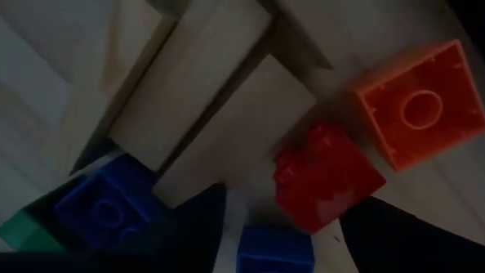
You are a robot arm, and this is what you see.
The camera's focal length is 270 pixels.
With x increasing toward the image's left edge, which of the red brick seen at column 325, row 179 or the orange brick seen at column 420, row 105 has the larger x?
The red brick.
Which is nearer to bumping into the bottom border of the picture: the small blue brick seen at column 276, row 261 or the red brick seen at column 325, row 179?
The small blue brick.
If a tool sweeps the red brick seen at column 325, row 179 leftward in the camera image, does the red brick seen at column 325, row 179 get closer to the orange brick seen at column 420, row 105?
No.
